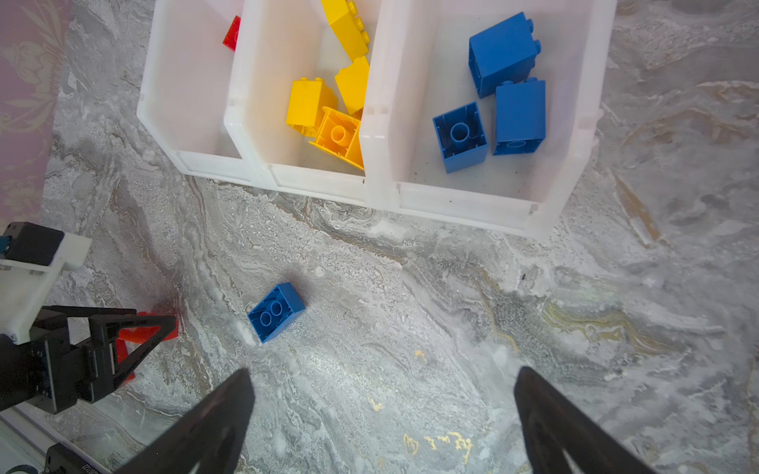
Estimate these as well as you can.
Operator: If the small blue brick at pixel (x=520, y=99) were pushed straight toward the yellow lego at pixel (x=312, y=96), which way would it move from the camera's view, left or right?
Robot: left
Operator: From the camera's angle, does the yellow lego at pixel (x=312, y=96) head right if it's pushed away from the small blue brick at pixel (x=520, y=99)?
Robot: no
